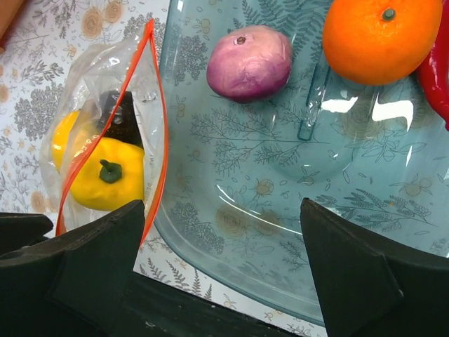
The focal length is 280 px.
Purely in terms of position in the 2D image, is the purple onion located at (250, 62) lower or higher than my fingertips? higher
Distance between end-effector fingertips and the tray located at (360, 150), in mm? 168
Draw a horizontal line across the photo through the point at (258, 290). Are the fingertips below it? no
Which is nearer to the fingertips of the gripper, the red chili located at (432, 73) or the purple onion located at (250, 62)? purple onion
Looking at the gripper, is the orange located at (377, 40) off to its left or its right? right
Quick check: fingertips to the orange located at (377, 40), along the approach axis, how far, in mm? 95
